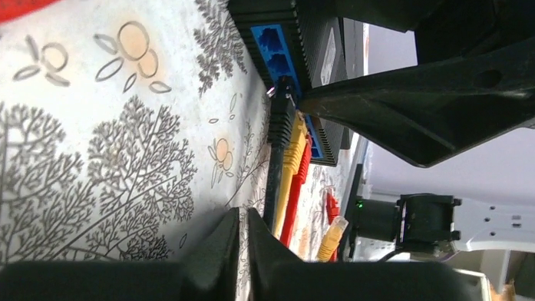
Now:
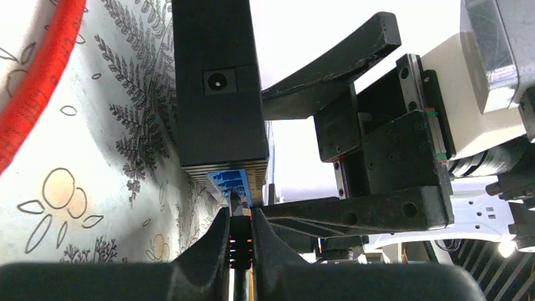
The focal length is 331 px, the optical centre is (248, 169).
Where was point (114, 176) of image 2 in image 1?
[188, 60]
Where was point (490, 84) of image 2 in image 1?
out of view
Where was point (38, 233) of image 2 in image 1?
[109, 68]
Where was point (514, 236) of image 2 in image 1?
out of view
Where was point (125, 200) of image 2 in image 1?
[195, 87]
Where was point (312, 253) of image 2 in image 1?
[392, 243]
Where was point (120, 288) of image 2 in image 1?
on the gripper
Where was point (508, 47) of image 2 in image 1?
out of view
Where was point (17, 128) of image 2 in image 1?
out of view
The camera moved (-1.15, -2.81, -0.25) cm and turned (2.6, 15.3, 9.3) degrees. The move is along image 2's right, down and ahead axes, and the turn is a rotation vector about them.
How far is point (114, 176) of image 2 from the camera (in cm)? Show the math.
In image 1: (188, 60)
Lens distortion: small
Corrected for the turn = (188, 60) rotated by (-2.6, -15.3, -9.3) degrees = (74, 86)
Disparity in y = 86 − 176 = -90 px
Pixels from centre = 86 − 169 = -83 px
Depth = (focal length × move down − pixels from centre × move ahead) / disparity = (331 × (-2.81) − (-83) × (-0.25)) / (-90) = (-930.11 − 20.75) / (-90) = -950.86 / (-90) = 10.6 cm
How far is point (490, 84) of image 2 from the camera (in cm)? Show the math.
In image 1: out of view, so can't triangulate
Depth by eye ≈ 11.8 cm
